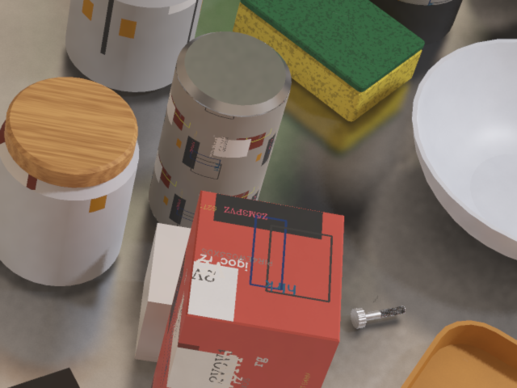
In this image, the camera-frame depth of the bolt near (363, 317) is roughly 0.911 m.
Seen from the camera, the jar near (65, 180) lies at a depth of 0.824 m.
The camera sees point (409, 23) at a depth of 1.073 m.
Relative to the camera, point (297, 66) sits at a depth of 1.034 m.
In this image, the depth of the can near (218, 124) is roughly 0.854 m.
